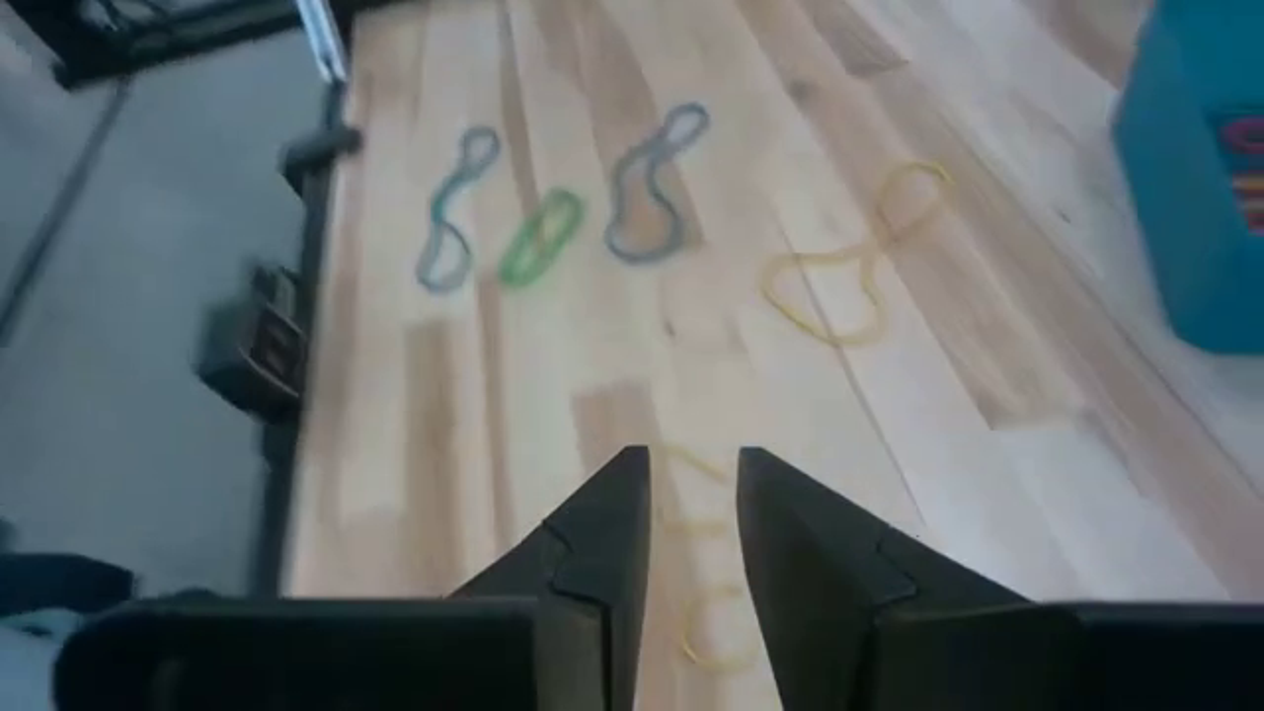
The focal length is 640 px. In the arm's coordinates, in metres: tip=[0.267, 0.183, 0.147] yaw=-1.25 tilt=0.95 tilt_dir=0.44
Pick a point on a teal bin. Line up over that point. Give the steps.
Teal bin: pixel (1191, 105)
Spot straight below the gripper: (731, 645)
Error right in the image: about 0.214 m
Error up in the image: about 0.196 m
Image right, in the arm's axes = (cos(yaw), sin(yaw)) = (cos(-1.25), sin(-1.25)) = (0.315, -0.949)
Image up, in the arm's axes = (-sin(yaw), cos(yaw)) = (0.949, 0.315)
Move = error right * image right + error up * image up = 0.214 * (0.315, -0.949) + 0.196 * (0.949, 0.315) = (0.253, -0.141) m
Goal = tip + move = (0.267, 0.183) + (0.253, -0.141) = (0.520, 0.042) m
Length of the move = sqrt(0.253^2 + (-0.141)^2) = 0.290 m
Already lined up (within 0.02 m)? 0.290 >= 0.02, so no
